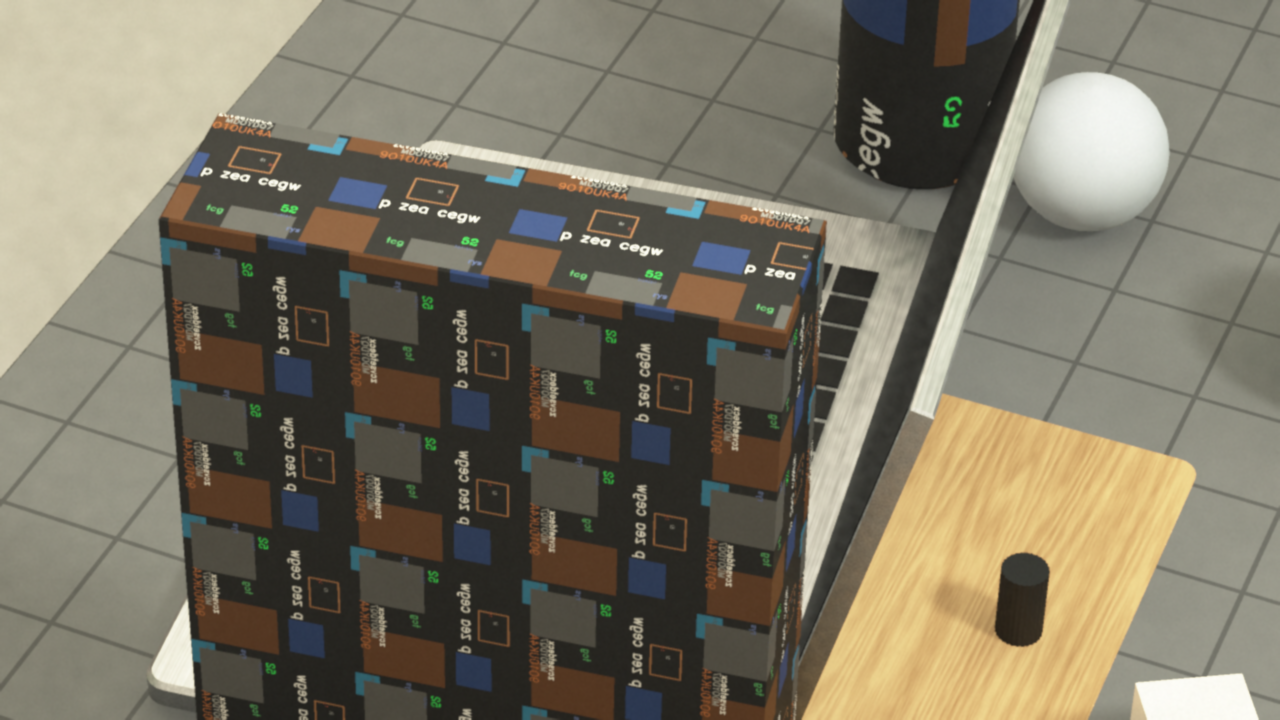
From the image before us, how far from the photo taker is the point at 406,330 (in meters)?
1.179

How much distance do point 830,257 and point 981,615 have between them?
7.85 inches

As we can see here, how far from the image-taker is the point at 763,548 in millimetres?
1199

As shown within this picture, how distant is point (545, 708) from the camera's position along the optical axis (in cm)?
126.9

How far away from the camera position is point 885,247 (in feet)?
5.290

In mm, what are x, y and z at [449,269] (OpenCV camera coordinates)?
(-56, -26, 1161)

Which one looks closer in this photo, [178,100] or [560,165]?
[560,165]

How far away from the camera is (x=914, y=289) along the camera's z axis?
5.225ft

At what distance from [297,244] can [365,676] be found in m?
0.176

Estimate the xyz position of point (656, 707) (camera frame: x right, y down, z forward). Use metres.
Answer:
(0.005, 0.110, 1.255)

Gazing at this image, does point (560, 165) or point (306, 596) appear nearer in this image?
point (306, 596)

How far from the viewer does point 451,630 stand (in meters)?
1.257

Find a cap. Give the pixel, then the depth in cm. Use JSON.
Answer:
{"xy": [1022, 599], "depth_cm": 144.1}

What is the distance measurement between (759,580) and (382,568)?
0.123 m

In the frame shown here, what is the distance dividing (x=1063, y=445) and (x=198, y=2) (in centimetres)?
174.0

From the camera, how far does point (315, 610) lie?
126.7cm

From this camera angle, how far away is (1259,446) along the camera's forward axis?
154.3 centimetres

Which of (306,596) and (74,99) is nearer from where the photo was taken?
(306,596)
